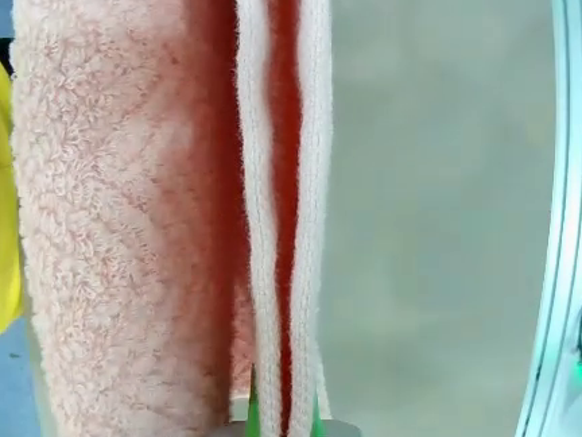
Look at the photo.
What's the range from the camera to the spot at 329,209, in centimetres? 49 centimeters
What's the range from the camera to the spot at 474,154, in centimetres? 48 centimeters
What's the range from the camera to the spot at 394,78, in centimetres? 47 centimeters
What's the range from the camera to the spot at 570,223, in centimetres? 62 centimeters
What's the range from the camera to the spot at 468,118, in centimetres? 47 centimeters
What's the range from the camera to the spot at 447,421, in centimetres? 51 centimeters
